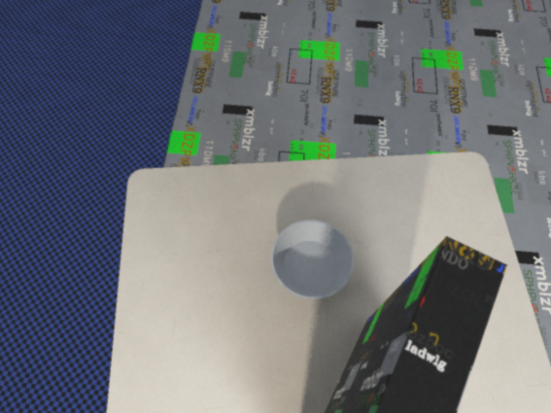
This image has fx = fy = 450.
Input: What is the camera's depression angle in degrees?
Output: 65°
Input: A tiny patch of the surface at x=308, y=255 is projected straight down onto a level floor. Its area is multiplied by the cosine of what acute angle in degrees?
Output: 0°
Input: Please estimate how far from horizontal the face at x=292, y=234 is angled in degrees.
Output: 67°
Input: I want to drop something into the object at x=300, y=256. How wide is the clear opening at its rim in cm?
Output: 7.7 cm
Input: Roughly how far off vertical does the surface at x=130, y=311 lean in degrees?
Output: 90°
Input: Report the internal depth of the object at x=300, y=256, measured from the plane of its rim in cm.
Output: 2.5 cm
